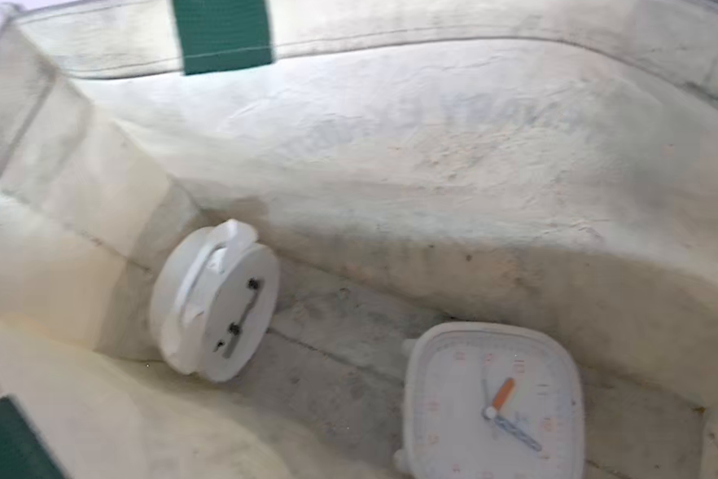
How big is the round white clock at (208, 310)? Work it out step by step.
True size ≈ 8.8 cm
Opposite edges: (178, 371), (250, 226)
Size in the image = √((250 - 178)² + (371 - 226)²) = 162 px
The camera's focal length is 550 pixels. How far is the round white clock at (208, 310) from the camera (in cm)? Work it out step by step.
Distance = focal length · true size / size in the image = 550 · 8.8 / 162 = 29.9 cm
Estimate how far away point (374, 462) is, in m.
0.342
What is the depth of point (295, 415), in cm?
36.6
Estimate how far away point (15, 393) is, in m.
0.204
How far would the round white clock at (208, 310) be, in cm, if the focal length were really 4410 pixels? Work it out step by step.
Distance = focal length · true size / size in the image = 4410 · 8.8 / 162 = 239.6 cm
